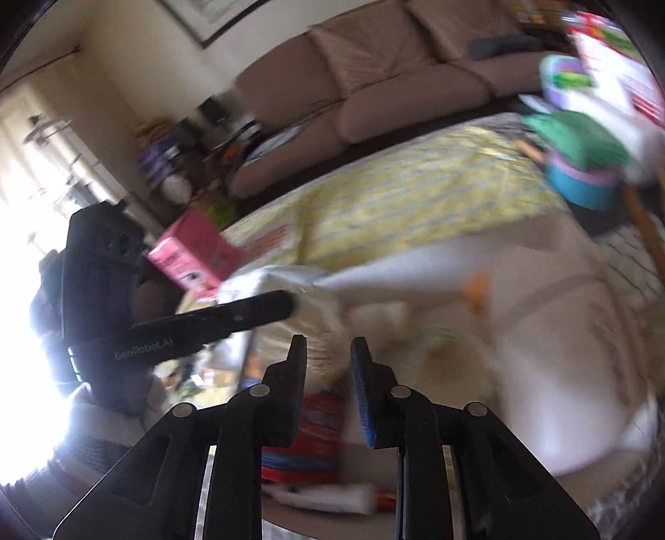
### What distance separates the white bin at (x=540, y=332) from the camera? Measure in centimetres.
Somewhere near 9.9 centimetres.

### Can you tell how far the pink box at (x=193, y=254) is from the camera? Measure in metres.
Roughly 0.414 metres from the viewpoint.

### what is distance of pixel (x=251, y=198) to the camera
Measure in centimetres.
Looks like 117.4 centimetres.

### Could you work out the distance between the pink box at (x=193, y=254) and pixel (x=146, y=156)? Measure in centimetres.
177.2 centimetres or so.

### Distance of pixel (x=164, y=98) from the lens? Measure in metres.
I'd estimate 1.350 metres.

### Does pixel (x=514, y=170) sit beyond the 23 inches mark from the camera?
No

